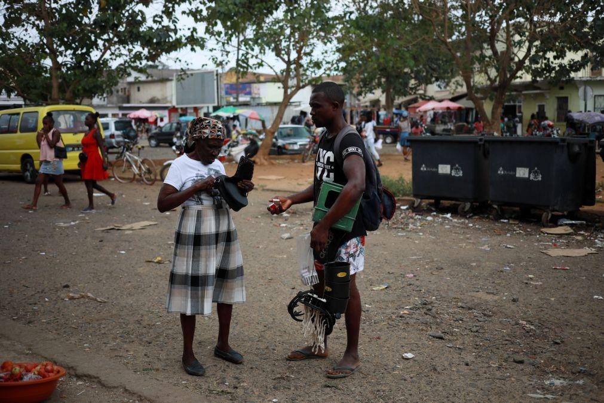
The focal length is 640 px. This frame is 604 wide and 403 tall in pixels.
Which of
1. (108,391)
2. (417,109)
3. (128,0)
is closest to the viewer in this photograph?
(108,391)

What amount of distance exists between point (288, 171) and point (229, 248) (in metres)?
15.1

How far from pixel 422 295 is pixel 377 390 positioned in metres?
2.15

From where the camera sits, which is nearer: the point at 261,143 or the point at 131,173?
the point at 131,173

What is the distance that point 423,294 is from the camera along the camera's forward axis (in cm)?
583

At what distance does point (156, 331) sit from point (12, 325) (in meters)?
1.18

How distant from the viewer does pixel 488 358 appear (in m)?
4.27

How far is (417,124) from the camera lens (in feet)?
82.3

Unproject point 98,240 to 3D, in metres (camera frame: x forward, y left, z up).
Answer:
(8.64, 2.75, -0.52)

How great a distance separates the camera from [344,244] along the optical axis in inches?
151

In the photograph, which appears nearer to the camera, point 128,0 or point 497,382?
point 497,382

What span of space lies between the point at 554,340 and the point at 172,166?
2.93 m

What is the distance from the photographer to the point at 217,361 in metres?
4.25

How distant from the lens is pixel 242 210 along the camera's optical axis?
1126cm

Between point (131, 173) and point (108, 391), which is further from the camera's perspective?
point (131, 173)

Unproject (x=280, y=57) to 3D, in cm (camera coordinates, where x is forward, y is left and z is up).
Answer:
(1972, 66, 445)

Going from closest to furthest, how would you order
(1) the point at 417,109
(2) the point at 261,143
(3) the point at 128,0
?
(3) the point at 128,0 < (2) the point at 261,143 < (1) the point at 417,109

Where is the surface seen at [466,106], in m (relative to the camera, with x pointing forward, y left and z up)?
(43.22, -11.11, 6.40)

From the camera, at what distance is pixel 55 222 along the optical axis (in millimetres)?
9930

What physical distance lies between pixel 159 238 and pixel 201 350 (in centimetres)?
453

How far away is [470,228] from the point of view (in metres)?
9.27

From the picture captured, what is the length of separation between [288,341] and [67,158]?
12.1 meters

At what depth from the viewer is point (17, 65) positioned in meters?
17.5
